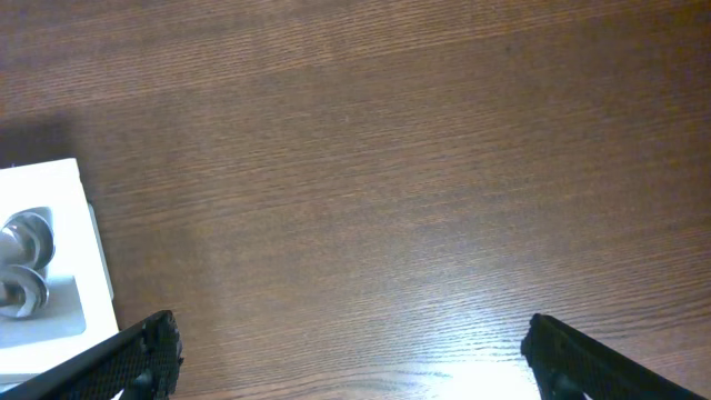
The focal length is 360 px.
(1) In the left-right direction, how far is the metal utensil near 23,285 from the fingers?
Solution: left 22.9cm
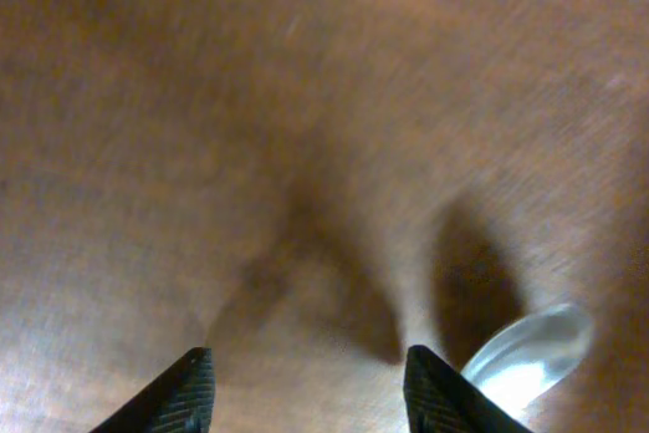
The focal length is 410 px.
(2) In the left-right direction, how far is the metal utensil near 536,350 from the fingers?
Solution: right 5.7cm
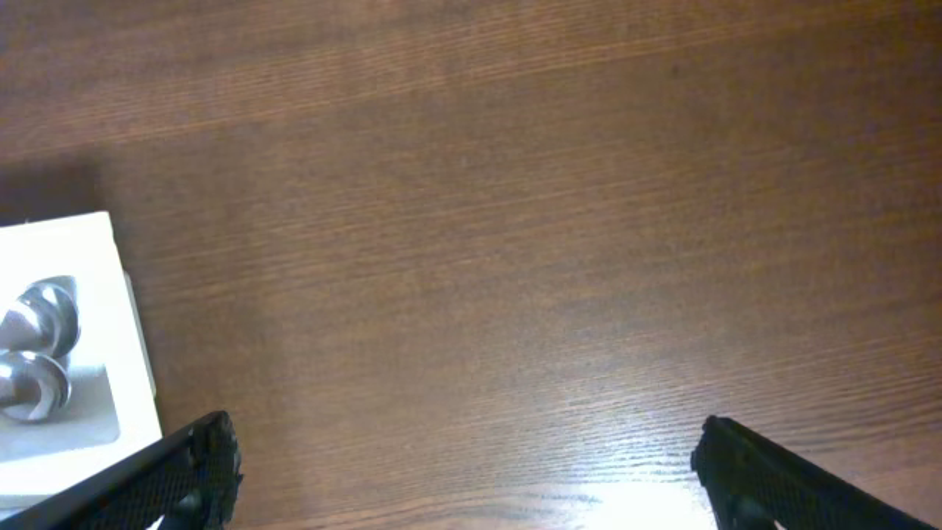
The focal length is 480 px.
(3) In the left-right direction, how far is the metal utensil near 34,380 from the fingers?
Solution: left 23.1cm
